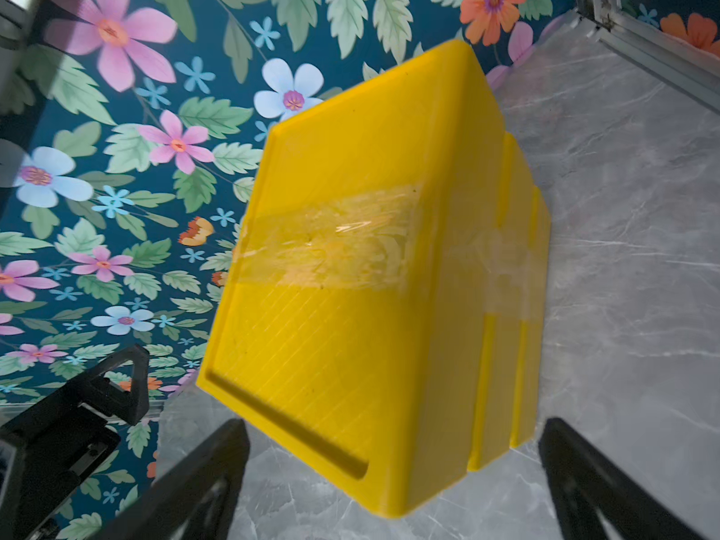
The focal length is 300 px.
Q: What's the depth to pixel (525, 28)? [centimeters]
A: 35.0 cm
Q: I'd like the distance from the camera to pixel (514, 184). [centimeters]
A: 20.1 cm
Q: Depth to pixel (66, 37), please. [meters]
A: 0.279 m
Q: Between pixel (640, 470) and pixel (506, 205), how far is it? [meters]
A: 0.223 m
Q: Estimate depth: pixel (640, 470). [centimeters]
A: 22.0 cm
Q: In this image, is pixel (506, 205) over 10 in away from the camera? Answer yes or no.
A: no
